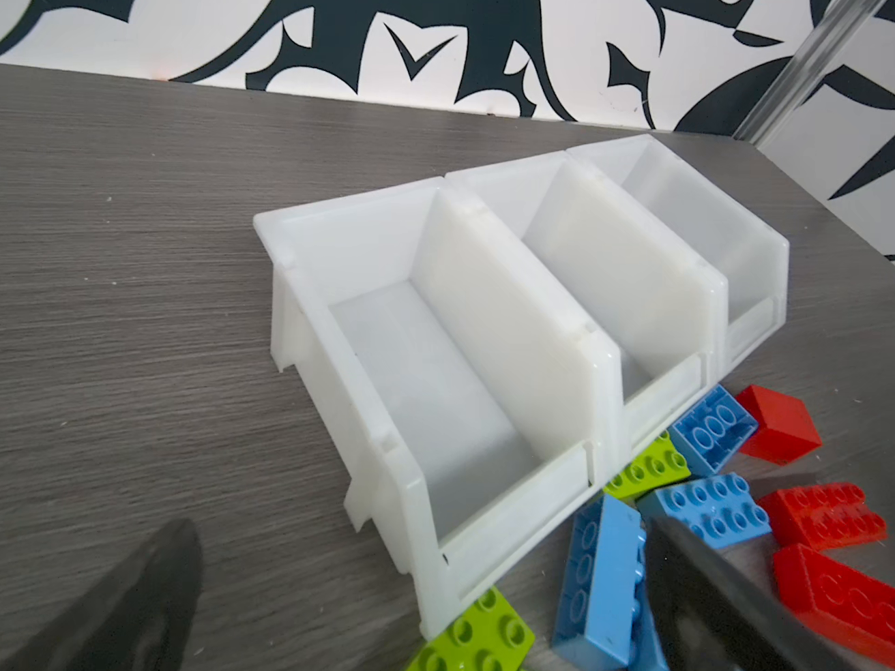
(1) gripper to the studs-up brick at 462,668: go left or go right?
Solution: right
(2) gripper to the green brick at 657,469: go left or go right?
Solution: right
(3) gripper to the red lego brick at 853,608: go left or go right?
Solution: right
(4) Quick check: fingertips to the green brick at 657,469, along the approach axis, how far, in cm? Number only.
Solution: 13.0
(5) Measured only along the gripper's pointing direction, how far away from the fingertips is the studs-up brick at 462,668, in cm? Number only.
Solution: 3.5
(6) Quick check: fingertips to the red lego brick at 853,608, along the approach axis, how far, in cm? Number only.
Solution: 7.6
